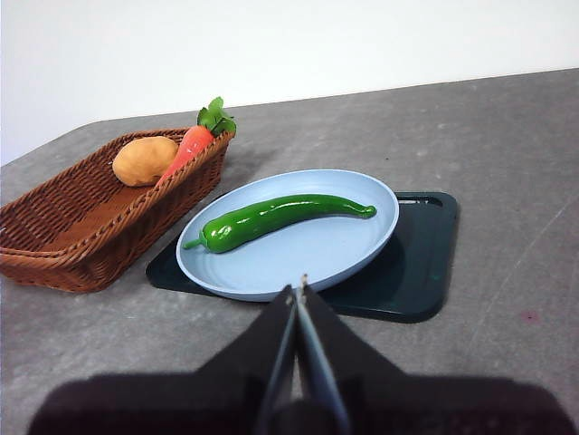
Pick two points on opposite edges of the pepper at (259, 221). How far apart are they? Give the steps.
Real span ≈ 14.6 cm
Edge pixels: (199, 236), (351, 200)
Span in the image = sqrt((351 - 199)^2 + (236 - 200)^2) = 156 px
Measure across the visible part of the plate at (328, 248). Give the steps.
Real span ≈ 19.0 cm
Edge pixels: (176, 257), (398, 212)
Span in the image = sqrt((398 - 176)^2 + (257 - 212)^2) = 227 px
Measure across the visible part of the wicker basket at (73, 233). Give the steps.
Real span ≈ 26.9 cm
Edge pixels: (6, 276), (229, 140)
Span in the image = sqrt((229 - 6)^2 + (276 - 140)^2) = 261 px
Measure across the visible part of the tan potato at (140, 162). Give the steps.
Real span ≈ 7.9 cm
Edge pixels: (124, 183), (161, 136)
Span in the image = sqrt((161 - 124)^2 + (183 - 136)^2) = 60 px
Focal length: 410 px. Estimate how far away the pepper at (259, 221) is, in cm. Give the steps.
Depth = focal length * real span / span in the image = 410 * 14.6 / 156 = 38.4 cm
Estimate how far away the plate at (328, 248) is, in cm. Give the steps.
Depth = focal length * real span / span in the image = 410 * 19.0 / 227 = 34.3 cm
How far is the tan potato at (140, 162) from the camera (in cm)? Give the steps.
Depth = focal length * real span / span in the image = 410 * 7.9 / 60 = 54.0 cm
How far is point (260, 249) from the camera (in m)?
0.377
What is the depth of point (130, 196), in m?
0.535
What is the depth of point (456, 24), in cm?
63.4
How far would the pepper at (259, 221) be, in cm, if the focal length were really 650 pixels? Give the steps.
Depth = focal length * real span / span in the image = 650 * 14.6 / 156 = 60.8 cm
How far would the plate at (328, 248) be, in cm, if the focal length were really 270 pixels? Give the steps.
Depth = focal length * real span / span in the image = 270 * 19.0 / 227 = 22.6 cm
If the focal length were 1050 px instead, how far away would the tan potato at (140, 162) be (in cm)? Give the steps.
Depth = focal length * real span / span in the image = 1050 * 7.9 / 60 = 138.2 cm
